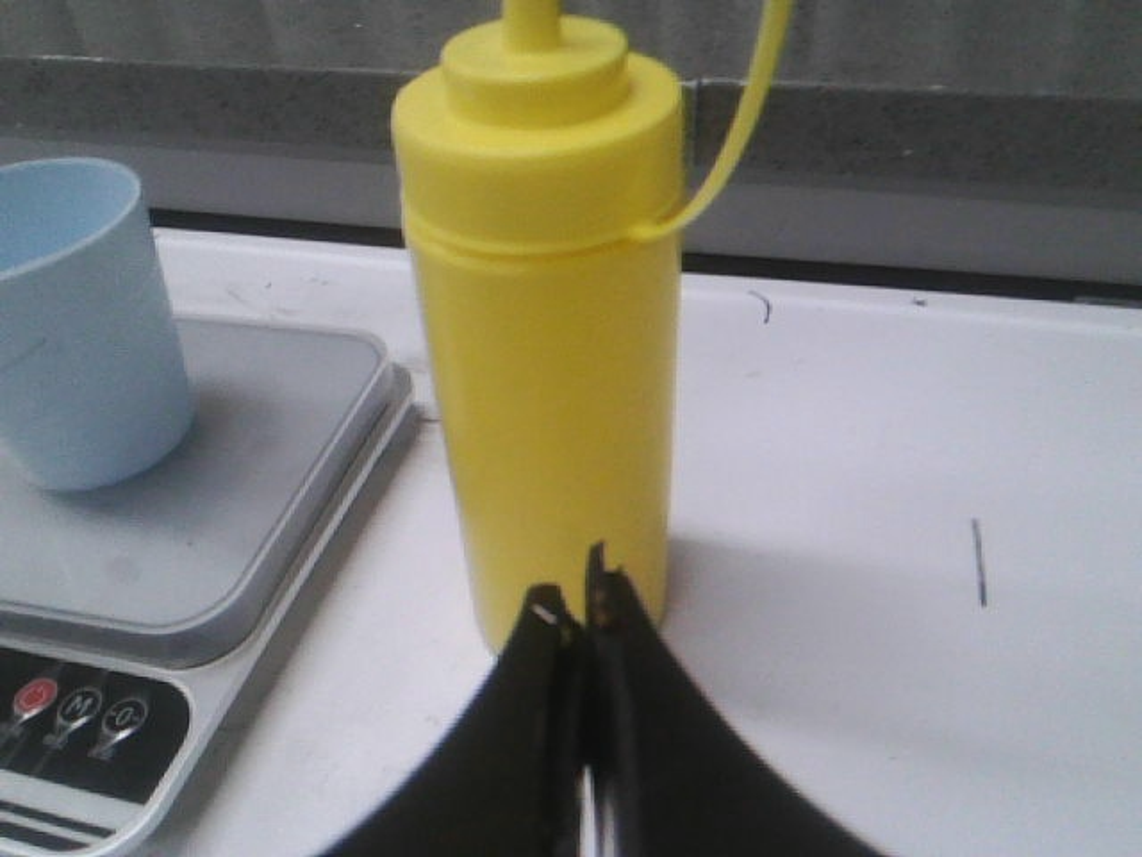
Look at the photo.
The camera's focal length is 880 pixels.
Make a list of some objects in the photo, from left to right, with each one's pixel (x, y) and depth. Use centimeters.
- light blue cup: [95, 390], 25.6 cm
- silver kitchen scale: [134, 615], 24.5 cm
- yellow squeeze bottle: [541, 159], 15.2 cm

